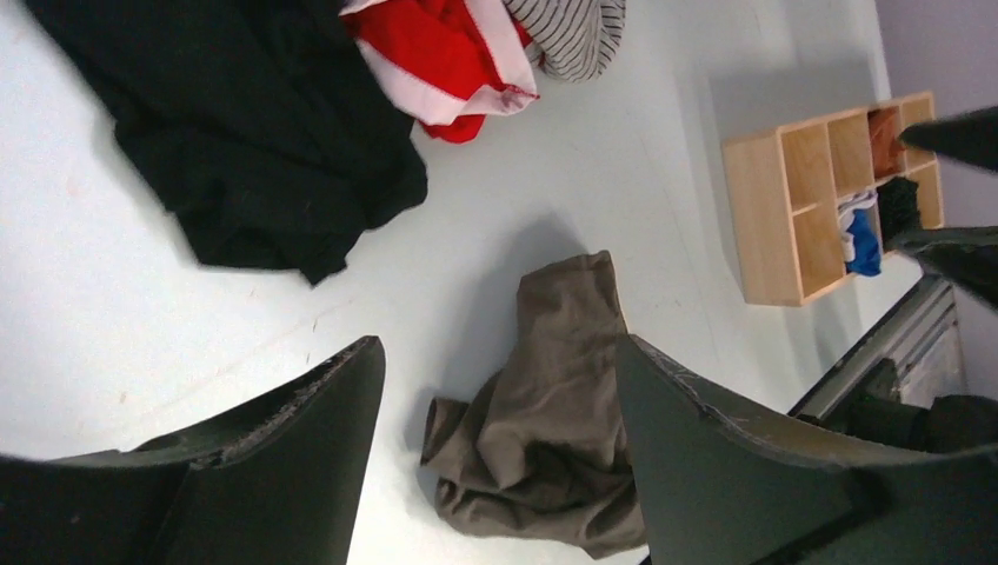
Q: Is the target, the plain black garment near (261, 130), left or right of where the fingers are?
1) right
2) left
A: 2)
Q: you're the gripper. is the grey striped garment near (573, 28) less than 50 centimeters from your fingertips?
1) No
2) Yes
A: 2)
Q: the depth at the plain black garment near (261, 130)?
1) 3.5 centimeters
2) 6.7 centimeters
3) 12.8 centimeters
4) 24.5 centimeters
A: 4)
